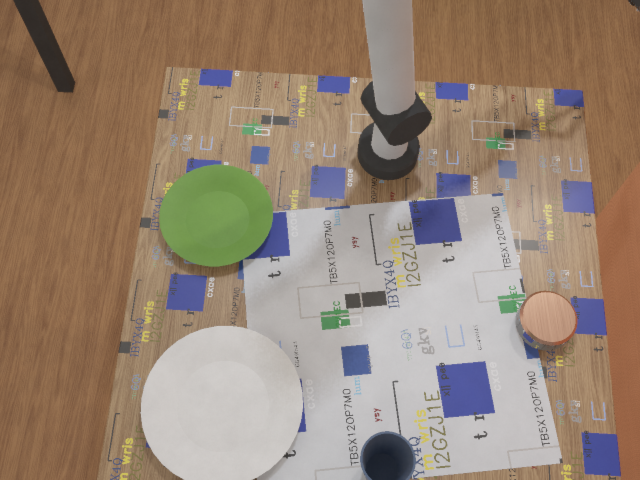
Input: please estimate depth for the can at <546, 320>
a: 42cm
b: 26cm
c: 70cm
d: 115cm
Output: d
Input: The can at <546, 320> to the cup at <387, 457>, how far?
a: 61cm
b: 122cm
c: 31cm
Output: c
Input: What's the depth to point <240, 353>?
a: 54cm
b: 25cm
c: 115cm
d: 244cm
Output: c
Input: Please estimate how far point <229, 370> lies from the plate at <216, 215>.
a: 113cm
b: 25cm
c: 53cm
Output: b
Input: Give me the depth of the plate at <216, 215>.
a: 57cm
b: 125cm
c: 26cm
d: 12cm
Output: b
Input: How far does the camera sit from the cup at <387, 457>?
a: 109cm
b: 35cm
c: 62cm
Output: a
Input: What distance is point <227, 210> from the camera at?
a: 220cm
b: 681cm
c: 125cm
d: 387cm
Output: c
